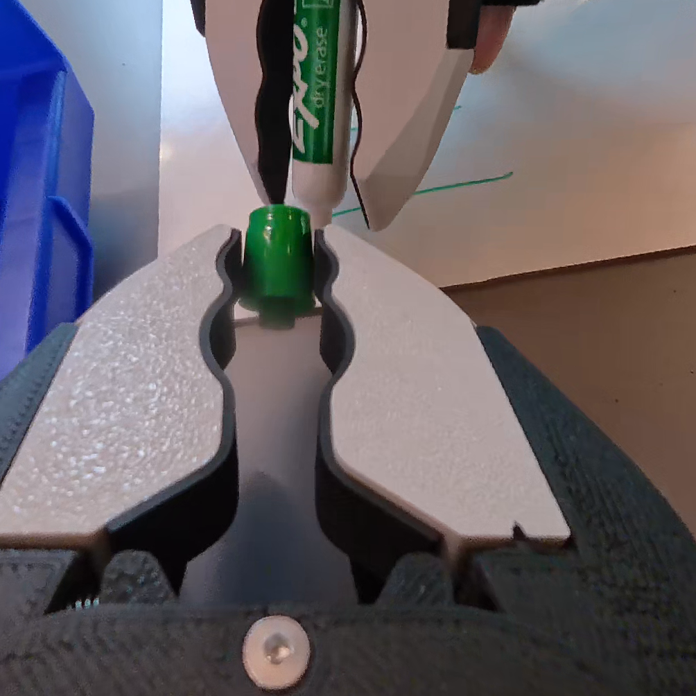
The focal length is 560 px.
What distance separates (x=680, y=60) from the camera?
222mm

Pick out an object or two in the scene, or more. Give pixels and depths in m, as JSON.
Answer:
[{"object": "green cap", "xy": [277, 253], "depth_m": 0.125}]

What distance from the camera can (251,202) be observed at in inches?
7.90

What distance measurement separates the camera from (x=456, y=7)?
122 mm

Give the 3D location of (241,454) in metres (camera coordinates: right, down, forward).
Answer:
(-0.033, 0.029, 0.164)

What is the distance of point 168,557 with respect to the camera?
0.073 meters

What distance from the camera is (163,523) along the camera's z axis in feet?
0.224

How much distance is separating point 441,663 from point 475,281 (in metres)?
0.142

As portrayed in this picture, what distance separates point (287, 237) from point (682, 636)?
0.095 metres

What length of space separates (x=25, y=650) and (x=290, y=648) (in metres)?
0.024

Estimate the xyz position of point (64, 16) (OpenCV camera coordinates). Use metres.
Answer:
(-0.152, -0.176, 0.255)

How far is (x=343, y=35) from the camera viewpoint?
5.48 inches

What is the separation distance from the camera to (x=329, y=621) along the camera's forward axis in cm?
5.7

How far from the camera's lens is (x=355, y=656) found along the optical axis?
0.055 meters
